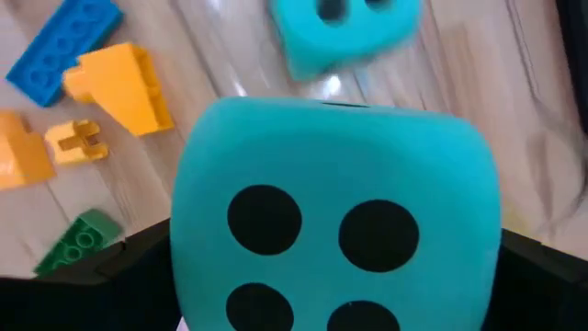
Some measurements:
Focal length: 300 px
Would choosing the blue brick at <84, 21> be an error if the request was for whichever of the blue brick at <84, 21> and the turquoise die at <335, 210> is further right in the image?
yes
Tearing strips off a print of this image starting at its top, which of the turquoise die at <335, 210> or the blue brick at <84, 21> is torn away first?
the blue brick
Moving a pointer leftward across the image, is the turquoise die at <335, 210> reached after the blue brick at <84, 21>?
no
